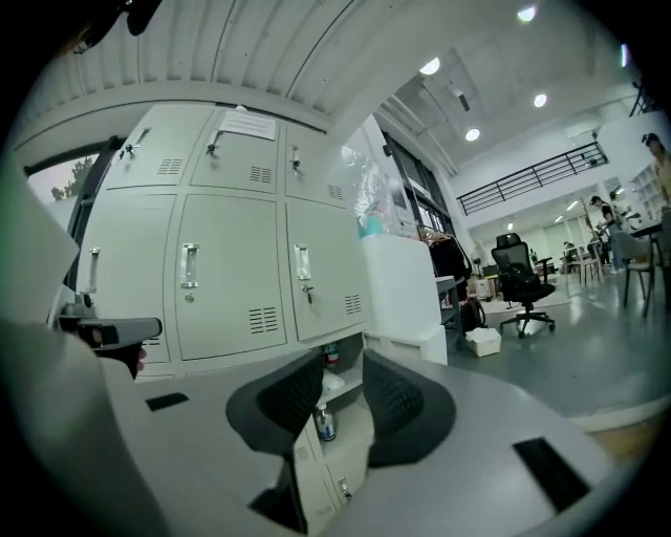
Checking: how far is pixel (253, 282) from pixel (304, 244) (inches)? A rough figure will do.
8
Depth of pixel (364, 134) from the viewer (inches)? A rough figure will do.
79
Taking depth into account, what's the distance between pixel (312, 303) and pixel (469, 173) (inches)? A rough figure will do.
275
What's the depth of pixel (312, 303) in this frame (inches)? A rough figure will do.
18
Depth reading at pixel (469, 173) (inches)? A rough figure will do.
164
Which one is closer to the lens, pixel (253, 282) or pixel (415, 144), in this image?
pixel (253, 282)
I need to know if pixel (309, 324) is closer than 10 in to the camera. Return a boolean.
False
